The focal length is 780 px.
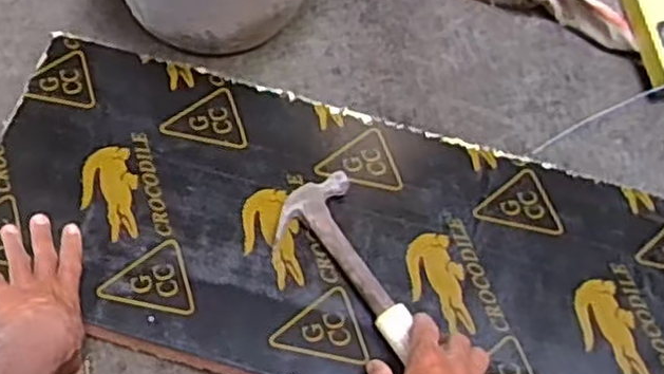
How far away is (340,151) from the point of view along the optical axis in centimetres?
85.2

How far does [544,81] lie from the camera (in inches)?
37.38

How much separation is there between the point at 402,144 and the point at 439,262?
145mm

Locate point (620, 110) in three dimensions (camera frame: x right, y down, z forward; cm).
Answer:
(31.9, -8.4, 94.4)

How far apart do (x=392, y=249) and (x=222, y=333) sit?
0.645 ft

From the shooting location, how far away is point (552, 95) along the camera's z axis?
94.3 centimetres

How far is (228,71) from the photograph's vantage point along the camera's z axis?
0.88m

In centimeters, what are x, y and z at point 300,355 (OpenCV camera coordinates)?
(-3.2, 15.8, 71.8)

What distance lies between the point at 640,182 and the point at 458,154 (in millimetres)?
210

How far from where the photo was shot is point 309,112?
873mm

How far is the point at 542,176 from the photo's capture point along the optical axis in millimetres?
884

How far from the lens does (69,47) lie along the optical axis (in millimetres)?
857

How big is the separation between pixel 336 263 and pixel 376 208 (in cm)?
8.3

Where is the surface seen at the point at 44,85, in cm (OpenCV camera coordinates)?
(-31.7, -11.2, 82.3)

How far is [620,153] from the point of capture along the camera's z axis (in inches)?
36.70

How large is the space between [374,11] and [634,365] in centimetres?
47.7

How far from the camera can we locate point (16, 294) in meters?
0.65
